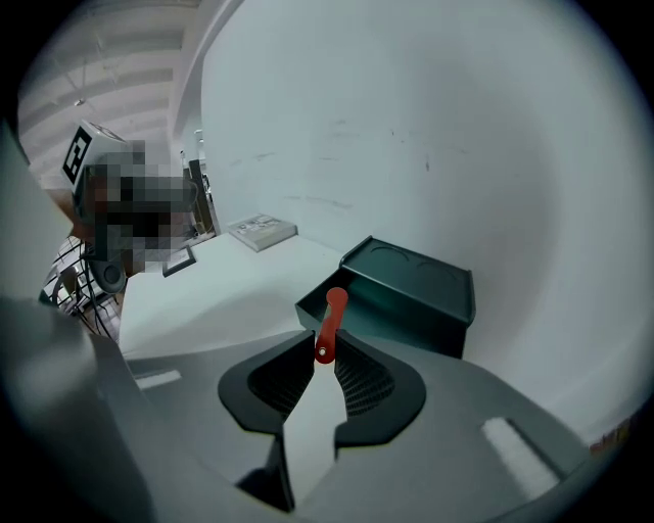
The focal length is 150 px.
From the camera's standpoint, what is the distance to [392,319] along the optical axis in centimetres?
26.4

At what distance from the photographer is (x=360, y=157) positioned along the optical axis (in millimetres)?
310

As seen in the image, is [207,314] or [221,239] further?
[221,239]

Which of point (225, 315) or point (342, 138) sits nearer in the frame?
point (225, 315)

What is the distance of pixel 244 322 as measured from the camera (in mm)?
262

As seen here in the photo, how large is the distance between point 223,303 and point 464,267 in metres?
0.522

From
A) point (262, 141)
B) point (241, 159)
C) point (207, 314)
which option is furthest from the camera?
point (241, 159)

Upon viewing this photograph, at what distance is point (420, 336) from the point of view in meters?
0.230

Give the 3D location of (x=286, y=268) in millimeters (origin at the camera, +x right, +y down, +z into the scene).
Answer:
(-111, 28, 401)

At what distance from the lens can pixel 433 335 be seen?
220 mm

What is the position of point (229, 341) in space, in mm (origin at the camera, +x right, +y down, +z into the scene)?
(-175, 149, 225)

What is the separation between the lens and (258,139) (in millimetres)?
481

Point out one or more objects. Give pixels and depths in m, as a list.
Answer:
- dark green rectangular box [409,290]: 0.237 m

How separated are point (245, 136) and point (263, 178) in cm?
22.8

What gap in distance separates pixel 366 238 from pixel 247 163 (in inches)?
24.84

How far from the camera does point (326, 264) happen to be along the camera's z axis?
41.9cm

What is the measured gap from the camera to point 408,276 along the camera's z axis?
0.868 feet

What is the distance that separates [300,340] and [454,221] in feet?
1.078
